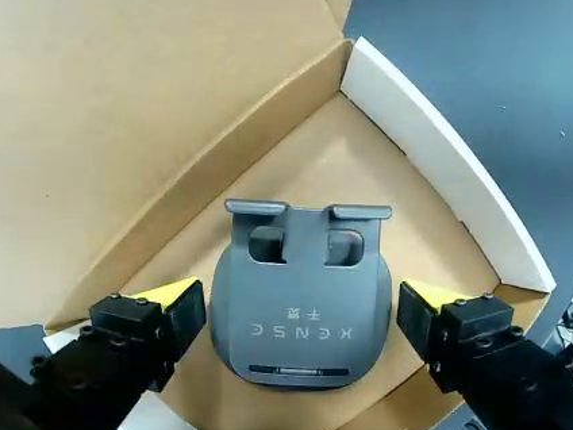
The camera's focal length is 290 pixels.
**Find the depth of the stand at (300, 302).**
The camera is 10 centimetres from the stand at (300, 302).

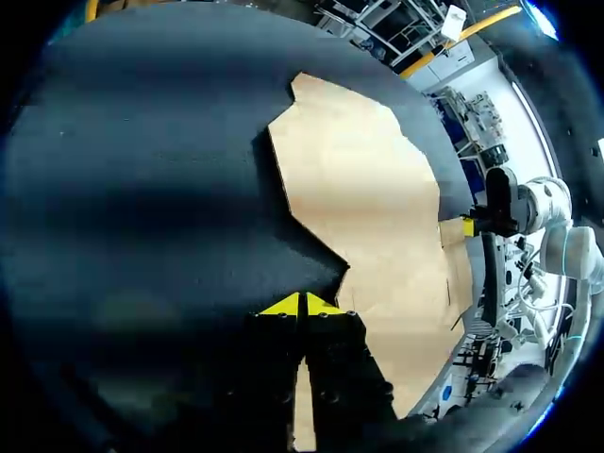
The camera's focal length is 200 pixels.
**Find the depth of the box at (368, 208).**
The camera is 16 centimetres from the box at (368, 208).

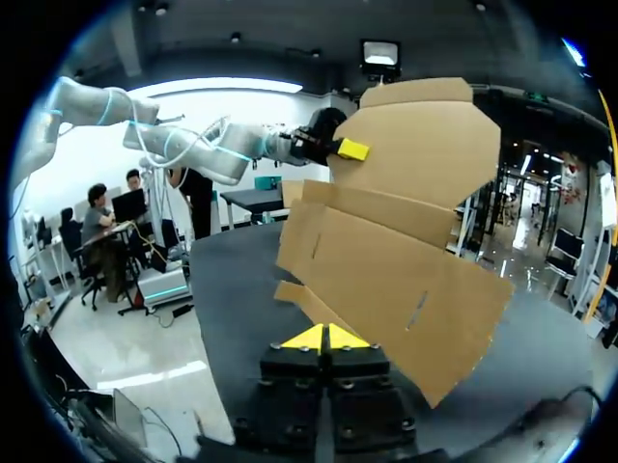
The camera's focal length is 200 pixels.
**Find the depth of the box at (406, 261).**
The camera is 19 centimetres from the box at (406, 261).

